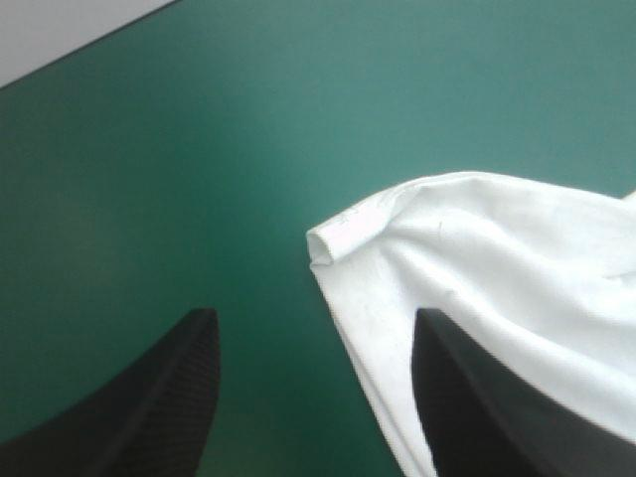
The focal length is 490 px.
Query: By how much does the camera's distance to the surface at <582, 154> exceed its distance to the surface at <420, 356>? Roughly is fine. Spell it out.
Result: ten centimetres
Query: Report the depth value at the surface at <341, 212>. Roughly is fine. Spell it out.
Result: twenty-one centimetres
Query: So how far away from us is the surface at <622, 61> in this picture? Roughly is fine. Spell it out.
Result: twenty-one centimetres
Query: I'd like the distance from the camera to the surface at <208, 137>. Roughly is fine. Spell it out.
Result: twenty-three centimetres
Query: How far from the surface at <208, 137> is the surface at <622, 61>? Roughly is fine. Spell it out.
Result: nineteen centimetres
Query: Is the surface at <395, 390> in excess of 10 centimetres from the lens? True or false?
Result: true
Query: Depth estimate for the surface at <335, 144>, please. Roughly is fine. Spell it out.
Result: twenty-two centimetres
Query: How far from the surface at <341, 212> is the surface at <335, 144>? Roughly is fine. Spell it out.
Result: three centimetres
